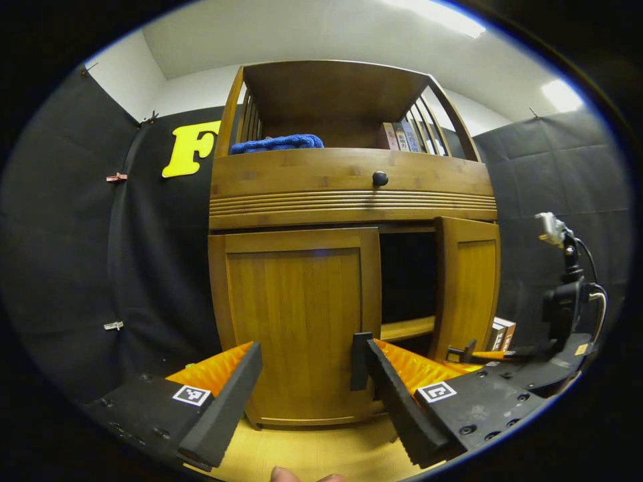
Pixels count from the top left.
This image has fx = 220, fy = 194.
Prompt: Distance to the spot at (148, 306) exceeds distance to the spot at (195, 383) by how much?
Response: ~58.5 centimetres

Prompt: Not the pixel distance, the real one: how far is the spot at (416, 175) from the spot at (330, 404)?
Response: ~54.2 centimetres

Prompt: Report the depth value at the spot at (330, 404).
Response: ~32.3 centimetres

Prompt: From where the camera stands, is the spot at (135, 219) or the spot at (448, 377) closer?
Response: the spot at (448, 377)

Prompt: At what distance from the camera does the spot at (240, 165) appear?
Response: ~33.3 centimetres

